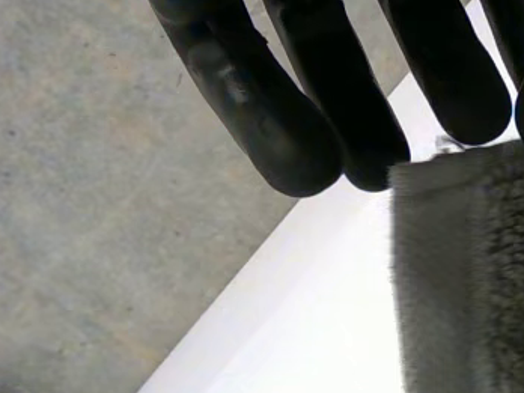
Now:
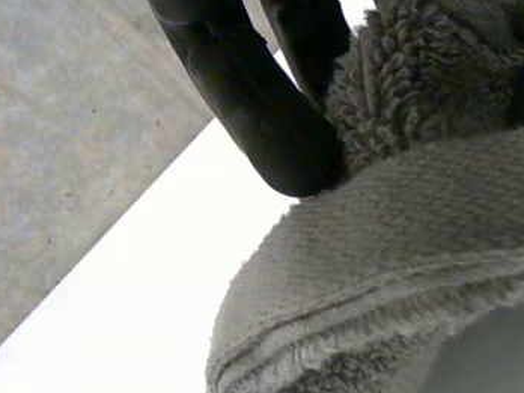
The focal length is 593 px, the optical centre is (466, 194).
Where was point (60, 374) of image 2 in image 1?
[337, 253]
